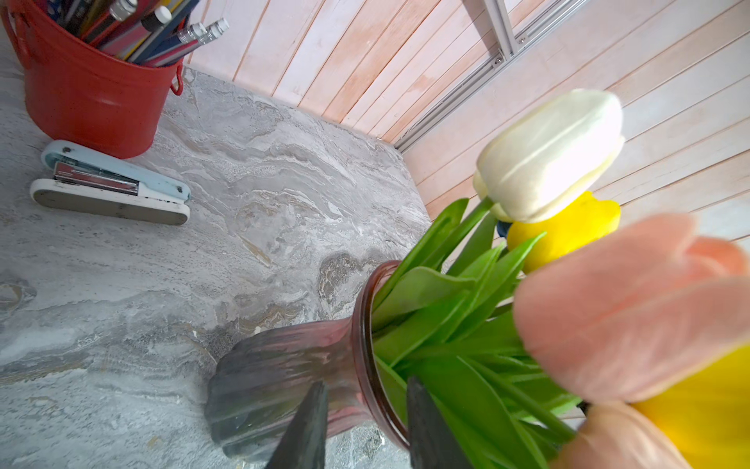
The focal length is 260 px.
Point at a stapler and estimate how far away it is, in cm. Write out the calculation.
Location: (97, 184)
Opposite edges: (106, 215), (120, 159)
Apparent size = √((120 - 106)² + (215 - 159)²) = 58 px
True size ≈ 4.9 cm
Depth = focal length × true size / apparent size = 260 × 4.9 / 58 = 22.0 cm
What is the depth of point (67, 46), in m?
0.18
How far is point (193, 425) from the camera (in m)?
0.23
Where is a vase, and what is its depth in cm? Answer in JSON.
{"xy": [266, 373], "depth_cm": 19.5}
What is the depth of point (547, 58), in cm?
63.4
